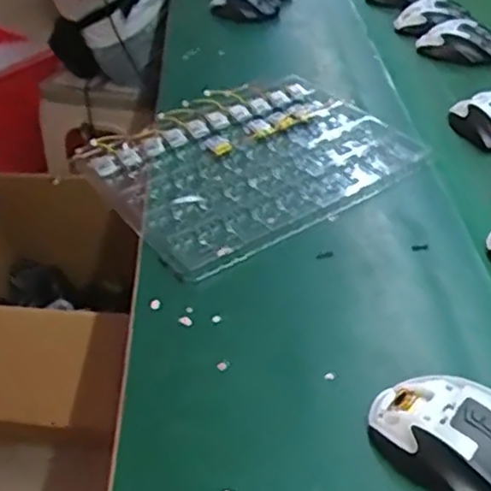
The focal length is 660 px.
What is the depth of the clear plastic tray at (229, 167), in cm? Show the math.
Edges: (74, 165), (425, 149)
Real span ≈ 37.9 cm
Apparent span = sqrt((425 - 74)^2 + (165 - 149)^2) = 351 px
Depth = focal length * real span / apparent span = 660 * 37.9 / 351 = 71.3 cm
